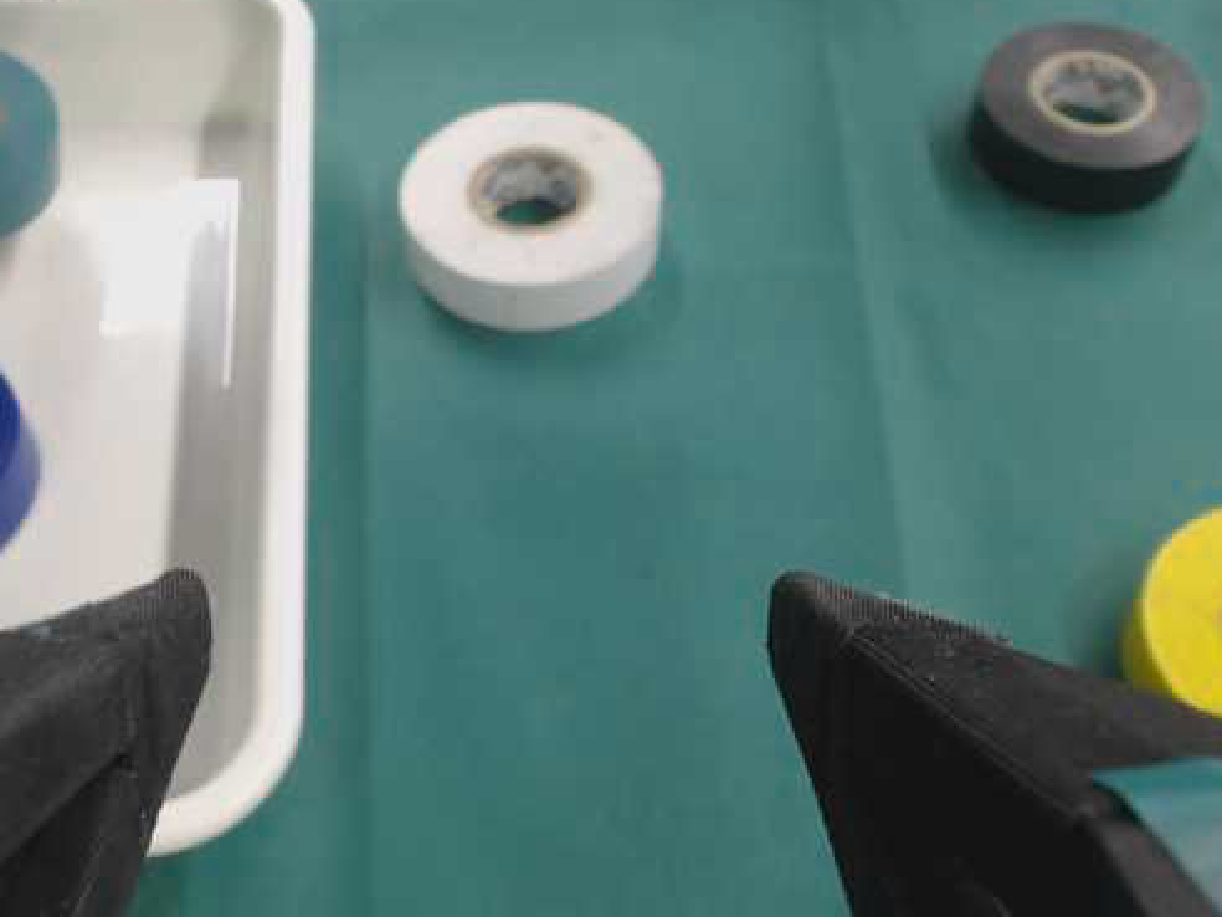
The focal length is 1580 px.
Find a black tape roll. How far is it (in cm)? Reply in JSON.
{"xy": [1089, 110], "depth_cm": 47.8}
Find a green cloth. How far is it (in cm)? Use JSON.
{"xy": [1218, 808], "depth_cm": 9.5}
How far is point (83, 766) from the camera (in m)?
0.132
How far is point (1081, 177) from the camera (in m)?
0.458
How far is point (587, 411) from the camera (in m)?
0.433
